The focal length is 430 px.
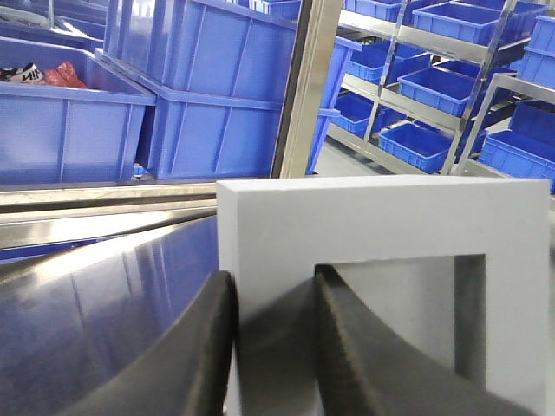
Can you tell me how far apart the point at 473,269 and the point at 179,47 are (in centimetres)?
67.7

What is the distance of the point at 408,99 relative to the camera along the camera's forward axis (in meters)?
2.777

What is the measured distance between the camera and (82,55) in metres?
0.932

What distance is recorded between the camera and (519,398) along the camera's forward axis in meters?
0.129

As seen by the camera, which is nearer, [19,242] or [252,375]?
[252,375]

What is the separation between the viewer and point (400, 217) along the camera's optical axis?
0.114 meters

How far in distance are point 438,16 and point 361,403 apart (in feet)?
9.239

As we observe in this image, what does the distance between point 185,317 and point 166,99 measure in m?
0.683

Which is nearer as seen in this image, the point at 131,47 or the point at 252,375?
the point at 252,375

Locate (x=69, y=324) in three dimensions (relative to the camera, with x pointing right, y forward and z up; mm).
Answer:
(-247, 534, -167)

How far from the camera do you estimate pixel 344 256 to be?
0.111 m

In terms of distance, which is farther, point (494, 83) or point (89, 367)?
point (494, 83)

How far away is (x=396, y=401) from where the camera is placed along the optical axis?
6.1 cm

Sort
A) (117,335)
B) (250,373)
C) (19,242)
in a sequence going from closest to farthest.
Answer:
(250,373) < (117,335) < (19,242)

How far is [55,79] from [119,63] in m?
0.154

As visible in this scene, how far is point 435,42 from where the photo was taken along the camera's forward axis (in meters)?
2.549

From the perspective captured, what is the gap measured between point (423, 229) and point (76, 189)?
66.9cm

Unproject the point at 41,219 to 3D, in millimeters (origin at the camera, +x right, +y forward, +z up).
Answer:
(-338, 639, -45)

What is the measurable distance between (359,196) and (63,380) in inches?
18.73

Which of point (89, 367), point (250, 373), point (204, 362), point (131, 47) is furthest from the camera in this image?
point (131, 47)

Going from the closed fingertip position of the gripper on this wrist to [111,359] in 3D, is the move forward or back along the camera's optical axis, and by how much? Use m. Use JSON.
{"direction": "forward", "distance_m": 0.379}

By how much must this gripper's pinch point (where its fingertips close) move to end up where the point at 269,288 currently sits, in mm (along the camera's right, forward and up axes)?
(0, -13, 5)

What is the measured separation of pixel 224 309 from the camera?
3.79 inches

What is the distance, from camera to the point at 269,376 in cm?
11.1

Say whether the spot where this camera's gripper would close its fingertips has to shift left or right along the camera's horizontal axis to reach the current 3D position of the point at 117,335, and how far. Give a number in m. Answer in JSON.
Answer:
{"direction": "left", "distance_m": 0.187}

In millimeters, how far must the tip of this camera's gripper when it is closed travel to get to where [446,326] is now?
55

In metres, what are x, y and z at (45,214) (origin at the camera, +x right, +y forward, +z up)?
(-0.335, 0.647, -0.037)
